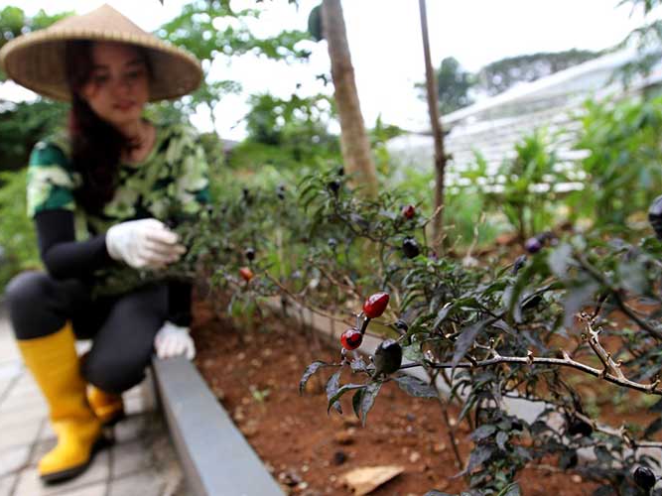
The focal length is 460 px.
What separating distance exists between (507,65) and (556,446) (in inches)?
94.3

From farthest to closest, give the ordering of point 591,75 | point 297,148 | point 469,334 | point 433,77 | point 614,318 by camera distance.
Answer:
point 591,75
point 297,148
point 614,318
point 433,77
point 469,334

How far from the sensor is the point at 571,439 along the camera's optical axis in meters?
0.76

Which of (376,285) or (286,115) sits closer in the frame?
(376,285)

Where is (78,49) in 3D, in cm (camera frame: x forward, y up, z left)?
(179, 77, 98)

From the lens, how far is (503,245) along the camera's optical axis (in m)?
2.64

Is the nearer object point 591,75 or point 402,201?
point 402,201

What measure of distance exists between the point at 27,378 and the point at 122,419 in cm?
138

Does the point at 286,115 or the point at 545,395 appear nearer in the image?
the point at 545,395

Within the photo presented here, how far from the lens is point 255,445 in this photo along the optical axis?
128 cm

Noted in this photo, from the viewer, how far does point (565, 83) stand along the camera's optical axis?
422cm

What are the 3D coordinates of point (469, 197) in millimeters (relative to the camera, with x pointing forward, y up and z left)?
(2596, 280, -775)

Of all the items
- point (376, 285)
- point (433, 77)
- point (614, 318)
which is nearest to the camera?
point (376, 285)

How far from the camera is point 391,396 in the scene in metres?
1.44

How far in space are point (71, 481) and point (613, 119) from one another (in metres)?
2.94

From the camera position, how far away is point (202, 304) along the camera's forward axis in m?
3.13

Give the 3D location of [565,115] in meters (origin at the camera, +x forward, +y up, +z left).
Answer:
(3.35, 0.95, -1.68)

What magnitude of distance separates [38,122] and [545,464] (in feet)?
27.3

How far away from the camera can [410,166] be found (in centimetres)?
291

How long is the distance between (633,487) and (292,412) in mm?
961

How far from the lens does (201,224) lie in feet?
5.13

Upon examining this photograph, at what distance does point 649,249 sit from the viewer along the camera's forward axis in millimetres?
435

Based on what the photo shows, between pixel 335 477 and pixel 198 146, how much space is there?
5.38 ft
